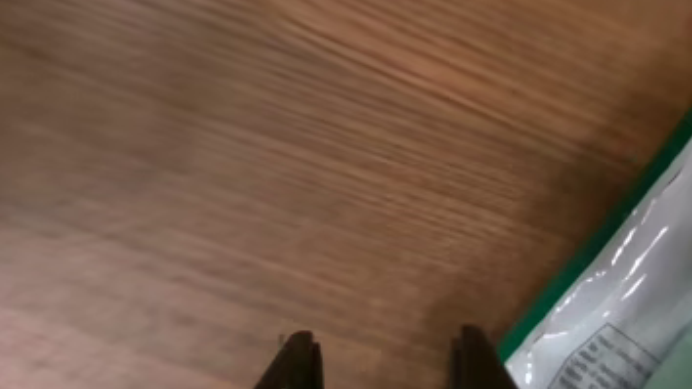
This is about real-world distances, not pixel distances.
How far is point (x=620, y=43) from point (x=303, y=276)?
roughly 10.5 cm
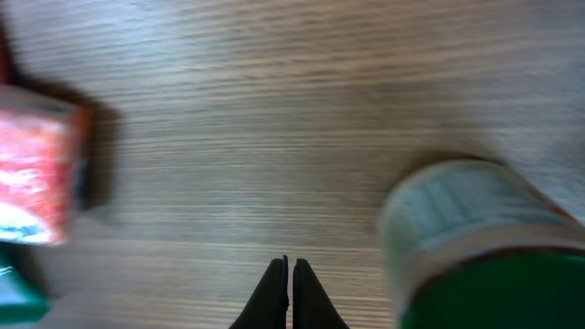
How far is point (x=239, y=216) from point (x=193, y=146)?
roughly 4.4 cm
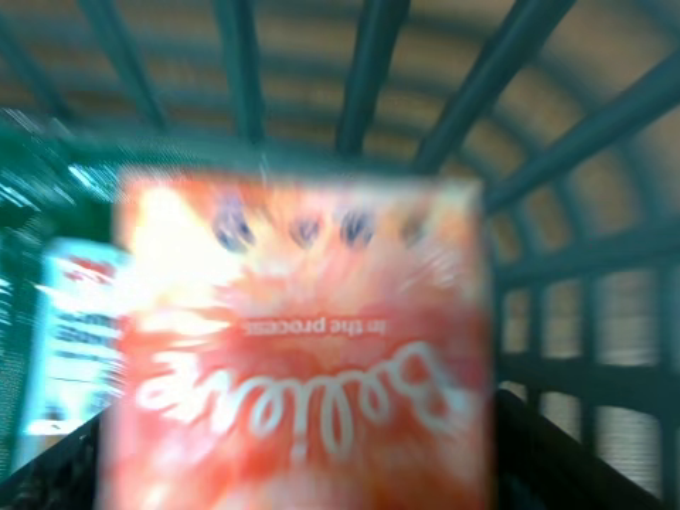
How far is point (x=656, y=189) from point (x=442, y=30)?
roughly 5.8 cm
